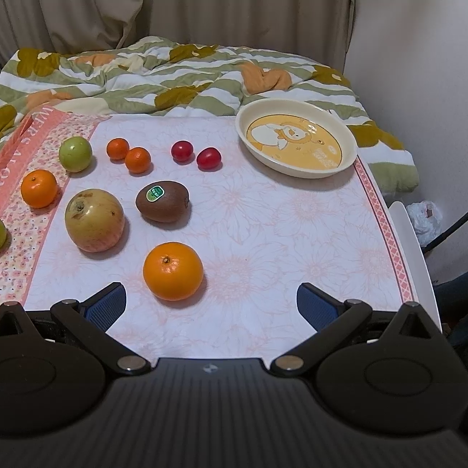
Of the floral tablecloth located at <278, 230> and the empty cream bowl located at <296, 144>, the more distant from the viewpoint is the empty cream bowl.
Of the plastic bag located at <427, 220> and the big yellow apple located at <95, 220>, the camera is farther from the plastic bag.
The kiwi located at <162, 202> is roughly sixty-one millimetres across.
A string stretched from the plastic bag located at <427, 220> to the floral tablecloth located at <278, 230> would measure six hundred ninety-five millimetres.
